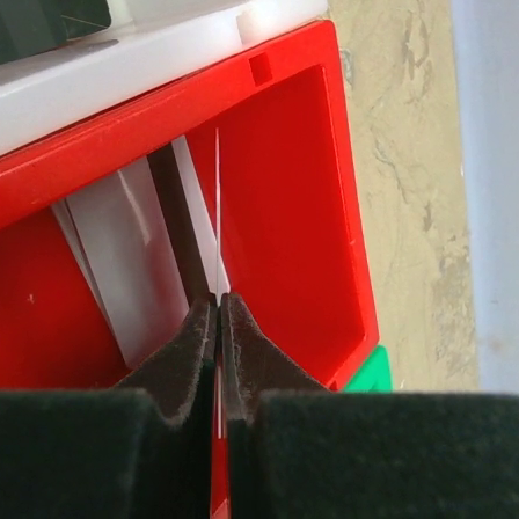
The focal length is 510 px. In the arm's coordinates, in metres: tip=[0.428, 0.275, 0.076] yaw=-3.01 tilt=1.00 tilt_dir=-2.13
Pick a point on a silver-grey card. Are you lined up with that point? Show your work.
Silver-grey card: pixel (123, 253)
Spot straight below the gripper: (115, 270)
Offset right in the image ~ 0.004 m
Offset up in the image ~ 0.007 m
Image right, in the arm's axes = (cos(yaw), sin(yaw)) = (cos(-3.01), sin(-3.01)) = (-0.991, -0.131)
Image up, in the arm's axes = (-sin(yaw), cos(yaw)) = (0.131, -0.991)
Move = offset right * image right + offset up * image up = 0.004 * (-0.991, -0.131) + 0.007 * (0.131, -0.991) = (-0.003, -0.007) m
New position = tip + move = (0.428, 0.275) + (-0.003, -0.007) = (0.425, 0.268) m
Length of the move = sqrt((-0.003)**2 + (-0.007)**2) = 0.008 m
Lined up (within 0.02 m)? 0.008 < 0.02, so yes
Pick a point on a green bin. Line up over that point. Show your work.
Green bin: pixel (367, 375)
Spot straight below the gripper: (115, 270)
Offset right in the image ~ 0.063 m
Offset up in the image ~ -0.040 m
Image right, in the arm's axes = (cos(yaw), sin(yaw)) = (cos(-3.01), sin(-3.01)) = (-0.991, -0.131)
Image up, in the arm's axes = (-sin(yaw), cos(yaw)) = (0.131, -0.991)
Move = offset right * image right + offset up * image up = 0.063 * (-0.991, -0.131) + (-0.040) * (0.131, -0.991) = (-0.068, 0.031) m
New position = tip + move = (0.428, 0.275) + (-0.068, 0.031) = (0.360, 0.306) m
Length of the move = sqrt((-0.068)**2 + 0.031**2) = 0.075 m
Lined up before moving (within 0.02 m)? 0.075 >= 0.02, so no
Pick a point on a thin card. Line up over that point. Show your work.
Thin card: pixel (218, 224)
Spot straight below the gripper: (115, 270)
Offset right in the image ~ 0.045 m
Offset up in the image ~ 0.014 m
Image right, in the arm's axes = (cos(yaw), sin(yaw)) = (cos(-3.01), sin(-3.01)) = (-0.991, -0.131)
Image up, in the arm's axes = (-sin(yaw), cos(yaw)) = (0.131, -0.991)
Move = offset right * image right + offset up * image up = 0.045 * (-0.991, -0.131) + 0.014 * (0.131, -0.991) = (-0.043, -0.020) m
New position = tip + move = (0.428, 0.275) + (-0.043, -0.020) = (0.385, 0.255) m
Length of the move = sqrt((-0.043)**2 + (-0.020)**2) = 0.047 m
Lined up before moving (within 0.02 m)? 0.047 >= 0.02, so no
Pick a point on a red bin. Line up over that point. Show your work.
Red bin: pixel (279, 119)
Spot straight below the gripper: (115, 270)
Offset right in the image ~ 0.030 m
Offset up in the image ~ 0.053 m
Image right, in the arm's axes = (cos(yaw), sin(yaw)) = (cos(-3.01), sin(-3.01)) = (-0.991, -0.131)
Image up, in the arm's axes = (-sin(yaw), cos(yaw)) = (0.131, -0.991)
Move = offset right * image right + offset up * image up = 0.030 * (-0.991, -0.131) + 0.053 * (0.131, -0.991) = (-0.023, -0.056) m
New position = tip + move = (0.428, 0.275) + (-0.023, -0.056) = (0.405, 0.219) m
Length of the move = sqrt((-0.023)**2 + (-0.056)**2) = 0.061 m
Lined up before moving (within 0.02 m)? 0.061 >= 0.02, so no
